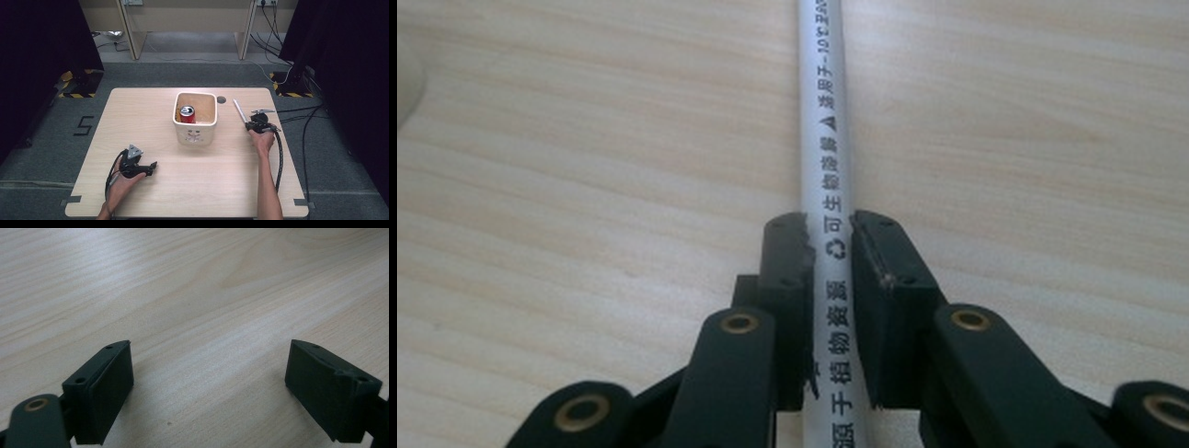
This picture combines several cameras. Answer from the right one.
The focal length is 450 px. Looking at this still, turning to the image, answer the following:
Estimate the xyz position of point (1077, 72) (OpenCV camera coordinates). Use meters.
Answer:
(0.095, -0.051, 0.151)

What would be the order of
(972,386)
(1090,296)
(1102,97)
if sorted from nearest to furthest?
1. (972,386)
2. (1090,296)
3. (1102,97)

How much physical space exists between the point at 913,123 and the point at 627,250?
3.72 inches

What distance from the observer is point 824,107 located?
0.120 meters

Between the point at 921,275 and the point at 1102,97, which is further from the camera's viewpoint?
the point at 1102,97

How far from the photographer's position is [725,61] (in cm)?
15.7

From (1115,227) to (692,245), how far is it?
0.117m

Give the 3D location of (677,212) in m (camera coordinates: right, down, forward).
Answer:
(-0.034, -0.004, 0.131)

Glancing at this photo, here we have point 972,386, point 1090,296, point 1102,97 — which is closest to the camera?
point 972,386

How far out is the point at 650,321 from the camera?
11.7cm

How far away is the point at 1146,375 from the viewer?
0.109m

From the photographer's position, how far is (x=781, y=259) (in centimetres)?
8.3

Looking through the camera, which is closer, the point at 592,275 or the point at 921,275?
the point at 921,275

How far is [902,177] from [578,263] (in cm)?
9.6

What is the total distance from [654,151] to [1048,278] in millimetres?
119

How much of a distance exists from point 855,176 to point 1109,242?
0.071 m

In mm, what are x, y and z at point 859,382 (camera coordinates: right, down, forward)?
(12, 29, 83)

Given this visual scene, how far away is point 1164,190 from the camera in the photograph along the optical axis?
0.131 m

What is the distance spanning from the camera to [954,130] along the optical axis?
0.142m

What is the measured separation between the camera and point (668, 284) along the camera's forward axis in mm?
122

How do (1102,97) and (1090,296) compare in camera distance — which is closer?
(1090,296)

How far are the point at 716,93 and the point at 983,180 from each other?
3.51 inches

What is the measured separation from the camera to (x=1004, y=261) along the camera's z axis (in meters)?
0.122
